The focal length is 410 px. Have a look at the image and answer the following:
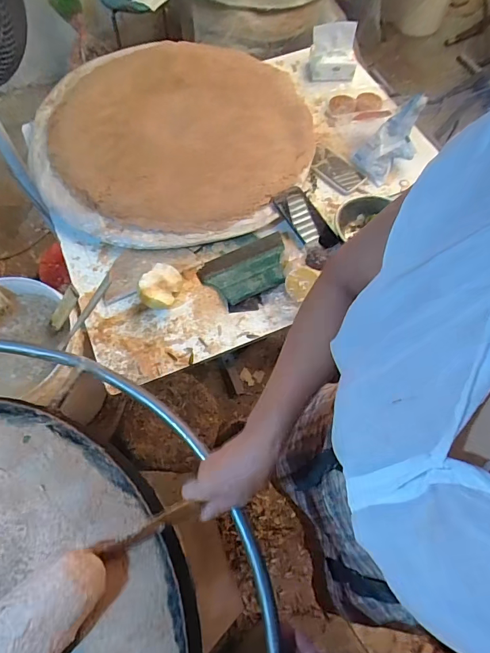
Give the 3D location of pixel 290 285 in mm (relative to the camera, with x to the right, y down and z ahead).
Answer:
(90, -82, 812)

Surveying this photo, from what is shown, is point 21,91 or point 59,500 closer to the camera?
point 59,500

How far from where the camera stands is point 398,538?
11.48 inches

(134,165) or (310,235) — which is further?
(310,235)

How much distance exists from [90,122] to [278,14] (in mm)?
1212

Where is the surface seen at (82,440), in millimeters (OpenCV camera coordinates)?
(-210, 147, 525)

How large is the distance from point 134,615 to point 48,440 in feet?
0.747

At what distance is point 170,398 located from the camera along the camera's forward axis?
3.898 ft

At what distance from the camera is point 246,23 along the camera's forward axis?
1686 millimetres

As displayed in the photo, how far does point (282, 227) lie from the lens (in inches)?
35.72

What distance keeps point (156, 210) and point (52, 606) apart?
716mm

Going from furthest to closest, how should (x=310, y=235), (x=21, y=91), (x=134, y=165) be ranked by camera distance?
(x=21, y=91) → (x=310, y=235) → (x=134, y=165)

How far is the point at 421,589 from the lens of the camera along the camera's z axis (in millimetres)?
277

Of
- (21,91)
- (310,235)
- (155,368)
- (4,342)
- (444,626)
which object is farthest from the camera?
(21,91)

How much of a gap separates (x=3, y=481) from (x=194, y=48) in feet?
3.680

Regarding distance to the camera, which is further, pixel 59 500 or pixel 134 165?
pixel 134 165

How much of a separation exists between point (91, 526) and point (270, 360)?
1.040 meters

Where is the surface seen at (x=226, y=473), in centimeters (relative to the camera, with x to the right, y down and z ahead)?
(-2.1, 16.9, 46.7)

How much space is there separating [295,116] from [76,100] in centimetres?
55.5

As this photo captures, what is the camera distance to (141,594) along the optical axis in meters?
0.454

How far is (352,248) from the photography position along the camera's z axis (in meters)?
0.413

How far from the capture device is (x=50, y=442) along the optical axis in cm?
52.0

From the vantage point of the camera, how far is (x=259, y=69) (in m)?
1.093
